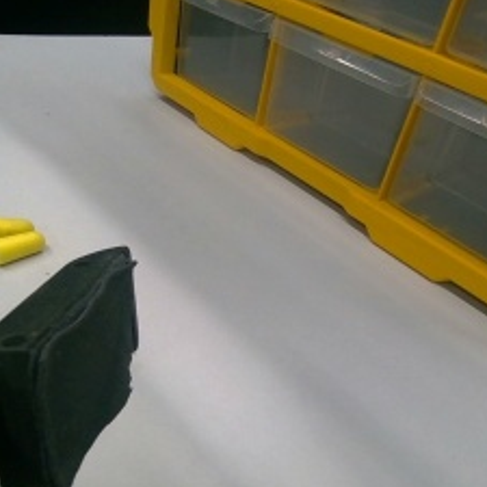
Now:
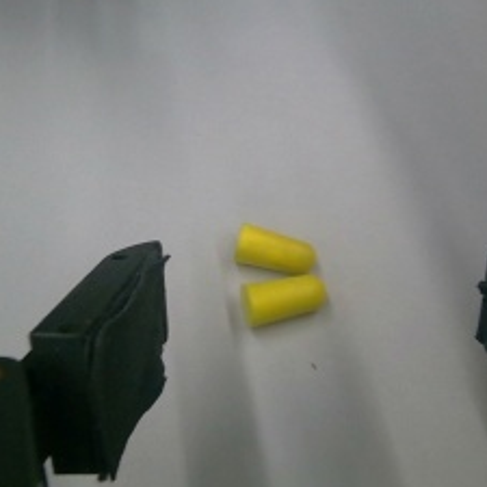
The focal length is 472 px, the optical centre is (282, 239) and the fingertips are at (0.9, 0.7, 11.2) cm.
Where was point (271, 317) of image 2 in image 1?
[13, 256]
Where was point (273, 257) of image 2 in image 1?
[5, 228]
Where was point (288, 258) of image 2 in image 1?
[15, 227]
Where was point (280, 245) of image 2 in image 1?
[8, 222]
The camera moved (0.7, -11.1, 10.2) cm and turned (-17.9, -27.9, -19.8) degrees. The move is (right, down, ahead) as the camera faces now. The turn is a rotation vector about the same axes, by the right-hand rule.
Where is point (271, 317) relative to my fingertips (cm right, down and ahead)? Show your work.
Same point in image 1: (13, 256)
Lens distortion: small
Without the rotation = (13, 256) rotated by (17.9, 27.9, 19.8) degrees = (292, 64)
Disparity in y = 64 − 317 = -253 px
Pixels from centre = 64 − 239 = -175 px
Depth = (focal length × move down − pixels from centre × move ahead) / disparity = (472 × (-11.1) − (-175) × 10.2) / (-253) = (-5239.2 − (-1785)) / (-253) = -3454.2 / (-253) = 13.7 cm
Right of the camera = (x − centre x) × depth / focal length = (271 − 282) × 13.7 / 472 = -0.3 cm
Down from the camera = (y − centre y) × depth / focal length = (317 − 239) × 13.7 / 472 = 2.3 cm
From the fingertips = (right, down, depth) − fingertips = (-0.3, 2.3, 13.7) − (0.9, 0.7, 11.2) = (-1.2, 1.6, 2.5) cm
Is that point where the fingertips would close? no
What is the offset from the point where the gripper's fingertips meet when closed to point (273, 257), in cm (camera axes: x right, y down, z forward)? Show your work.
Same point in image 1: (5, 228)
Lens distortion: small
Without the rotation = (5, 228) rotated by (17.9, 27.9, 19.8) degrees = (292, 35)
Disparity in y = 35 − 257 = -222 px
Pixels from centre = 35 − 239 = -204 px
Depth = (focal length × move down − pixels from centre × move ahead) / disparity = (472 × (-11.1) − (-204) × 10.2) / (-222) = (-5239.2 − (-2080.8)) / (-222) = -3158.4 / (-222) = 14.2 cm
Right of the camera = (x − centre x) × depth / focal length = (273 − 282) × 14.2 / 472 = -0.3 cm
Down from the camera = (y − centre y) × depth / focal length = (257 − 239) × 14.2 / 472 = 0.5 cm
From the fingertips = (right, down, depth) − fingertips = (-0.3, 0.5, 14.2) − (0.9, 0.7, 11.2) = (-1.2, -0.2, 3.0) cm
Is that point where the fingertips would close? no
